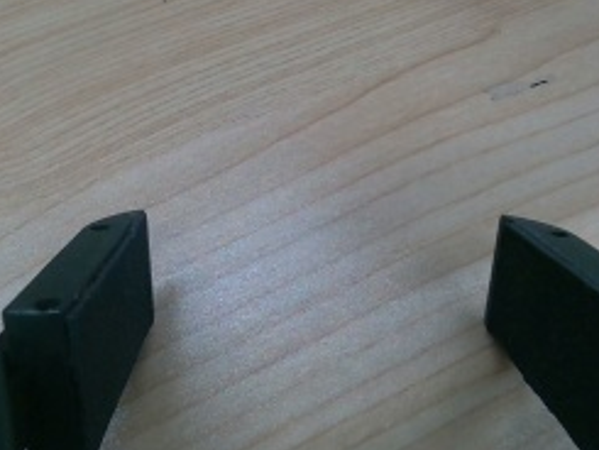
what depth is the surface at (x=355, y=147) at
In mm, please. Around 129 millimetres.
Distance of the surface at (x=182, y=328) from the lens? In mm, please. That's 105 millimetres.
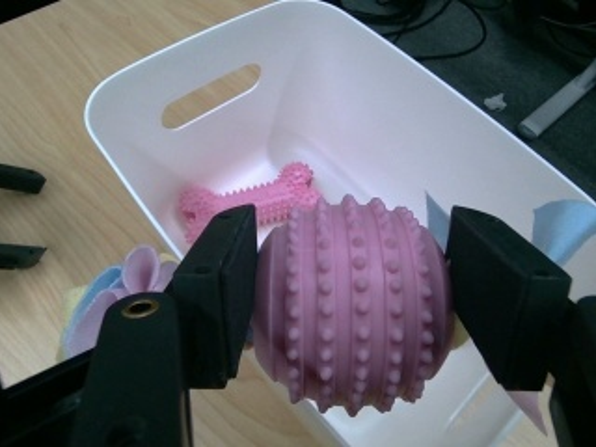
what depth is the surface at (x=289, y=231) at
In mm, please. Around 90 millimetres.
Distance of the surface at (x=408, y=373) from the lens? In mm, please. That's 85 millimetres.
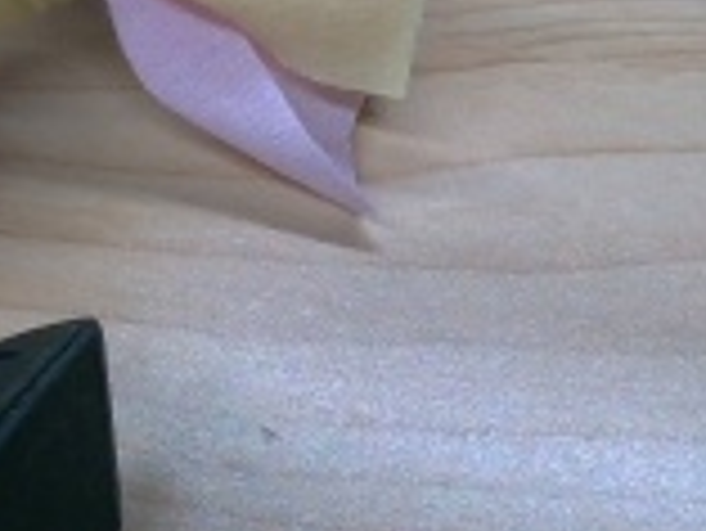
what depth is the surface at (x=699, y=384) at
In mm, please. Around 106 millimetres.
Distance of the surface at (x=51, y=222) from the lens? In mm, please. That's 123 millimetres.
